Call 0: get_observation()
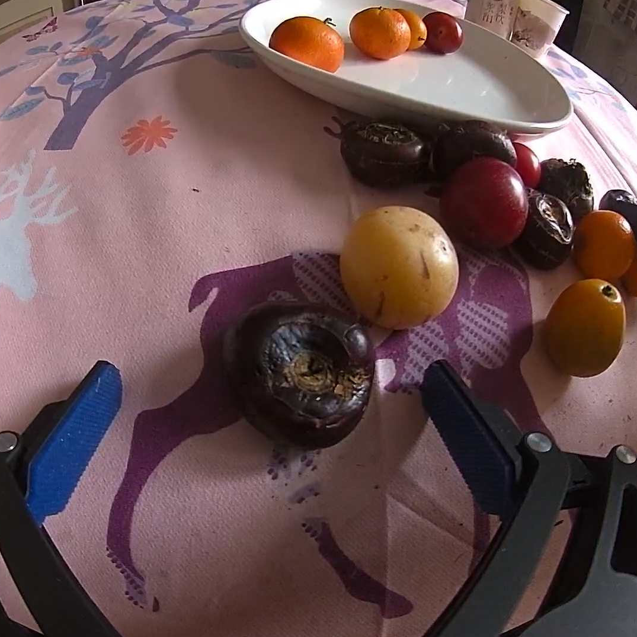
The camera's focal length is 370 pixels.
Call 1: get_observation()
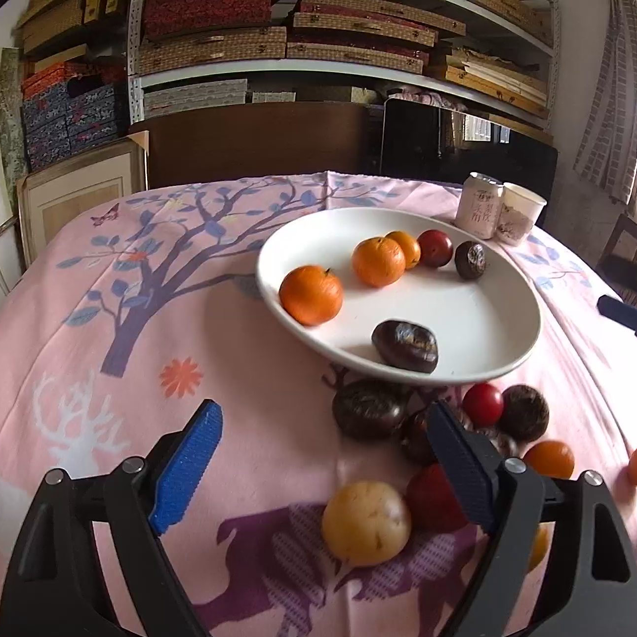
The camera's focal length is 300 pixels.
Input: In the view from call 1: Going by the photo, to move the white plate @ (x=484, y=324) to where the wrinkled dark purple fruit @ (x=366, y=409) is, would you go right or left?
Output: left
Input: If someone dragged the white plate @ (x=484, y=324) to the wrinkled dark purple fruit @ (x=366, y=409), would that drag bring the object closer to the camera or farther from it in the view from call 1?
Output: closer
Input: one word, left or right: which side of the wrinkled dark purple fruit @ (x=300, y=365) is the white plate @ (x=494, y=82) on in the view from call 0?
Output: right
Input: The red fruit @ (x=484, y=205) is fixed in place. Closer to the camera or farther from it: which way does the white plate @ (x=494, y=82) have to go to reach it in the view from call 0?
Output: closer
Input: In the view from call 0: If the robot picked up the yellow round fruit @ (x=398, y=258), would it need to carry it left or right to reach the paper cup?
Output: right
